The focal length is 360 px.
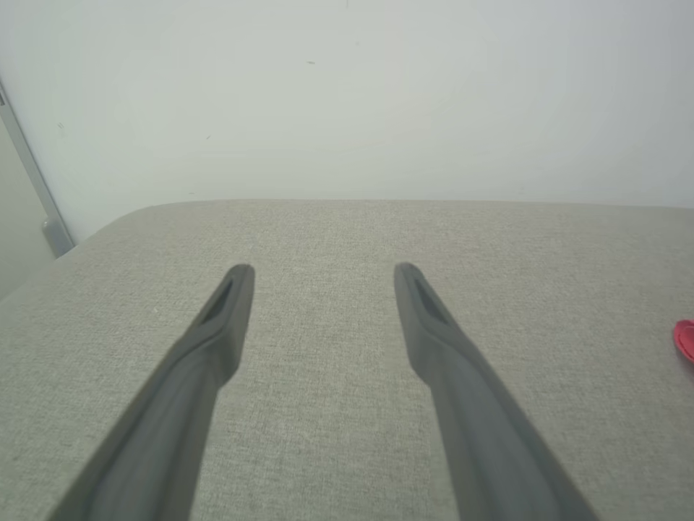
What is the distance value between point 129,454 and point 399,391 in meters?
0.19

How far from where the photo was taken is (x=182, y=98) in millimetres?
615

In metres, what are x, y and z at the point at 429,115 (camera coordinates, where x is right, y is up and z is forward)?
(0.138, 0.246, 0.596)

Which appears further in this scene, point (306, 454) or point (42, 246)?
point (42, 246)

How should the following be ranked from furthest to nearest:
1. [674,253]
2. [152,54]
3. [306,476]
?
[152,54] → [674,253] → [306,476]

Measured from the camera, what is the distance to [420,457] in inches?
7.61

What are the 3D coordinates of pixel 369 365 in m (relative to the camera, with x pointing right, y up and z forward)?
(0.014, -0.070, 0.240)

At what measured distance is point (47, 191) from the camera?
29.13 inches

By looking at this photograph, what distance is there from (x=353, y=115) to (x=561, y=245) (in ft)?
1.31

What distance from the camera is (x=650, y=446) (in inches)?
7.57

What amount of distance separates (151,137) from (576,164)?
0.79m

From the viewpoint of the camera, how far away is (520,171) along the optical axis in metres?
0.63

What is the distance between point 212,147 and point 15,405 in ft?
1.77

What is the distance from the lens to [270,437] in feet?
0.67

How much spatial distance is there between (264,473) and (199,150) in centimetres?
62.6

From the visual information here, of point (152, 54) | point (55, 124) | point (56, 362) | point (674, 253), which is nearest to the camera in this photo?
point (56, 362)

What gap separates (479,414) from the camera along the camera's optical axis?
0.06 metres

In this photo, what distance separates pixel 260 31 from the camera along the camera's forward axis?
54.8 cm

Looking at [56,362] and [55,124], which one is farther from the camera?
[55,124]

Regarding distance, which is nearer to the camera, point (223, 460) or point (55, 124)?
point (223, 460)

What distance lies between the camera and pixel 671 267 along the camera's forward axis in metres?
0.32

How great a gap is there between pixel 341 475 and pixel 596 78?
66.4cm

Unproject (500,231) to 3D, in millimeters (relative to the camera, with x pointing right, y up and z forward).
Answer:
(164, 32, 385)
